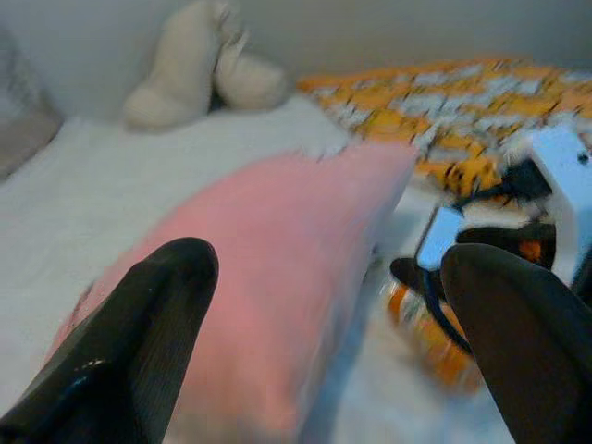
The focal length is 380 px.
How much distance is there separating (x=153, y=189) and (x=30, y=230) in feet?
0.678

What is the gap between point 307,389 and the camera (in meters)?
0.230

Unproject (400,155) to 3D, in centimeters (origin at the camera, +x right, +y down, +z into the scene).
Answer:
(12.0, -8.0, 45.1)

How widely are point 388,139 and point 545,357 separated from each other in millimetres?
761

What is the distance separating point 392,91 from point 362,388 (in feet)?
3.118

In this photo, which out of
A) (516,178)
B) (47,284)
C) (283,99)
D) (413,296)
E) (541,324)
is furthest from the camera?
(283,99)

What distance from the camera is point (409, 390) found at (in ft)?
1.056

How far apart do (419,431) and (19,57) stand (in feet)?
4.297

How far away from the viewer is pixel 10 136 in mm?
909

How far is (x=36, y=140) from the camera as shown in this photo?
995mm

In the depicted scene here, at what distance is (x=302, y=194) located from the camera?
344mm

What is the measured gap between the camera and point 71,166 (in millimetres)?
856

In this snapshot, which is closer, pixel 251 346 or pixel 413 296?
pixel 251 346

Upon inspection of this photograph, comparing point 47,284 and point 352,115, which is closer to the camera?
point 47,284

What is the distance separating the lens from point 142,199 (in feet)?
2.250

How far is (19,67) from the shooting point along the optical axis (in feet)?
3.381

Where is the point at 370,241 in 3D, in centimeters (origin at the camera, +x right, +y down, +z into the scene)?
(6.8, 1.8, 36.8)

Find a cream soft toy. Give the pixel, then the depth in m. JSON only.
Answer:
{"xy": [194, 69], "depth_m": 1.009}
